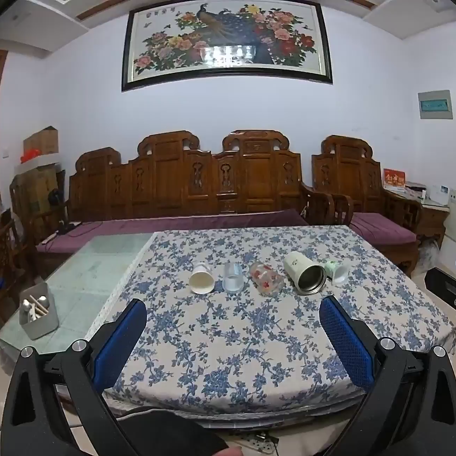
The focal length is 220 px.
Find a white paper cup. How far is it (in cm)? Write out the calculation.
Position in the image: (201, 281)
Edges: (188, 282), (212, 274)
Size in pixels = sqrt((212 - 188)^2 + (282 - 274)^2) = 25 px
Real size ≈ 6.9 cm
Distance from the camera = focal length * real size / size in pixels = 220 * 6.9 / 25 = 60.7 cm
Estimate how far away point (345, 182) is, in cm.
160.6
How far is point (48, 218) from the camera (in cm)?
132.9
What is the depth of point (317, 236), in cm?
91.7
